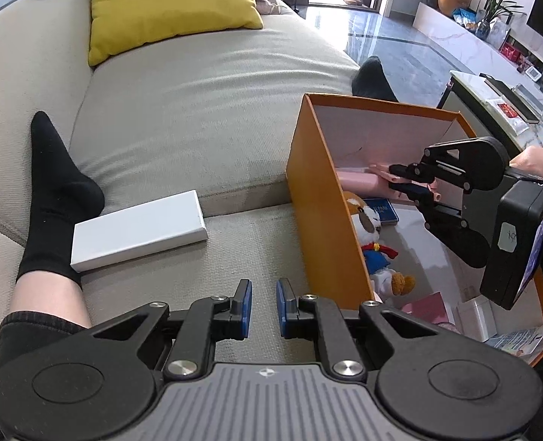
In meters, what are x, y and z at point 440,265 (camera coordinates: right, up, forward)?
(0.198, -0.054, 0.284)

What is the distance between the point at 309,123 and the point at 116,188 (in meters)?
0.247

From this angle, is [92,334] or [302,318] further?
[302,318]

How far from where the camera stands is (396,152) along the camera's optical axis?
0.321 m

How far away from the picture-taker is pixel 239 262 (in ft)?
0.905

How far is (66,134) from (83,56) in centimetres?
27.2

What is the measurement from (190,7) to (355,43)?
1446mm

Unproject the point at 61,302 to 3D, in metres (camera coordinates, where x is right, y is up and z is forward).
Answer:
(-0.189, -0.075, 0.191)

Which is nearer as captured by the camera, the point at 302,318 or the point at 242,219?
the point at 302,318

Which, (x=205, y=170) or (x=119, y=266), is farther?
(x=205, y=170)

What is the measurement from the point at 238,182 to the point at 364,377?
0.940 feet

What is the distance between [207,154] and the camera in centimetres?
34.2

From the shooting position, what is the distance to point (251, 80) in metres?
0.431

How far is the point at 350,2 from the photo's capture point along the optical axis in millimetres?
2007

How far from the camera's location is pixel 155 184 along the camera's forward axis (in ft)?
1.042

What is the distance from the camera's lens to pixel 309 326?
96mm

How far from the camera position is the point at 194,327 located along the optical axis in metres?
0.078

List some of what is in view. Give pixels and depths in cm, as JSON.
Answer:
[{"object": "pink tube-shaped case", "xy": [355, 179], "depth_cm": 31.1}, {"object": "yellow cushion", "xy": [166, 4], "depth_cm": 49.0}, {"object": "white flat box", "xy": [136, 230], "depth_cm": 25.8}, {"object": "orange box", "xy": [317, 208], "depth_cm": 23.1}, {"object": "black sock", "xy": [52, 201], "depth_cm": 26.1}]
